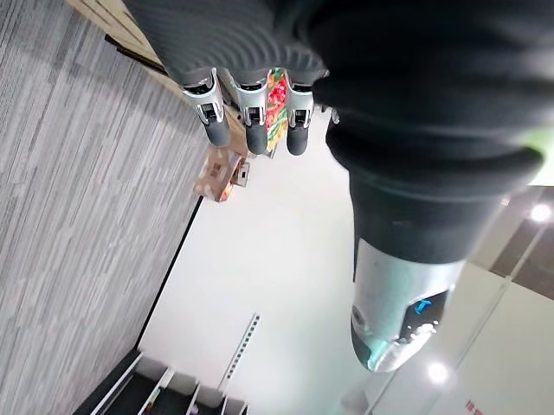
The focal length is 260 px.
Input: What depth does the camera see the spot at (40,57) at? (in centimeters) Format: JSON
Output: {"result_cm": 78.0}
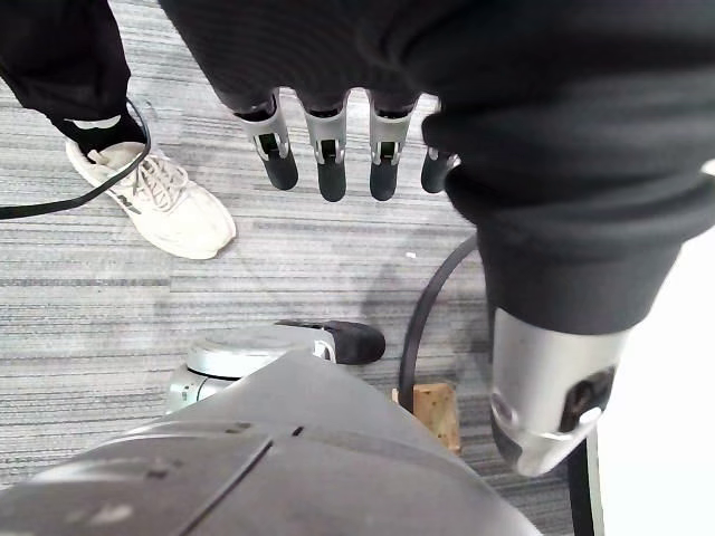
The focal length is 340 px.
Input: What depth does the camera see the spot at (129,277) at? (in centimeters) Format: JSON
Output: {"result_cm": 54.8}
